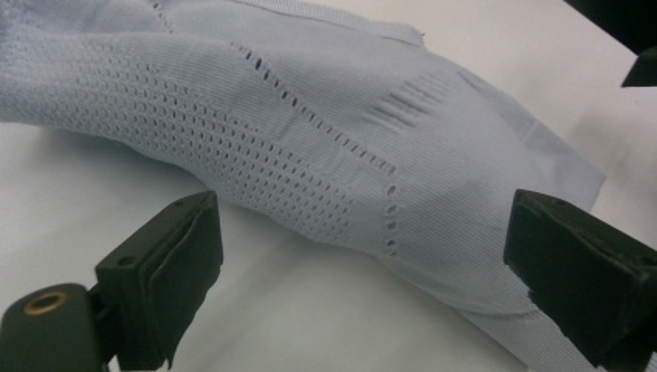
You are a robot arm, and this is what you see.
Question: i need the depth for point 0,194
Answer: The depth is 13.5 cm.

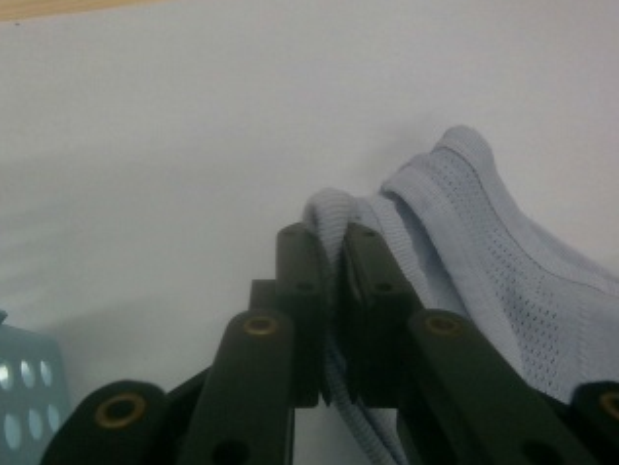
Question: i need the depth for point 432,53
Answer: The depth is 24.1 cm.

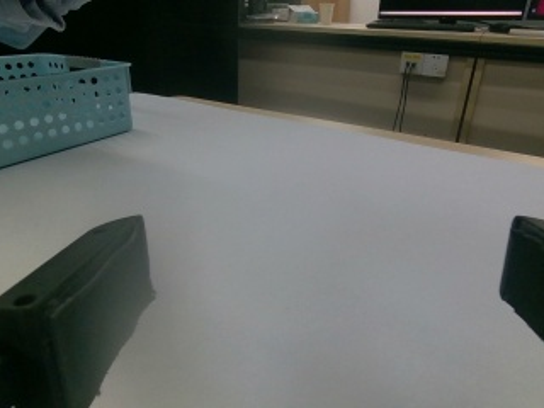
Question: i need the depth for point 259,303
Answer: The depth is 21.2 cm.

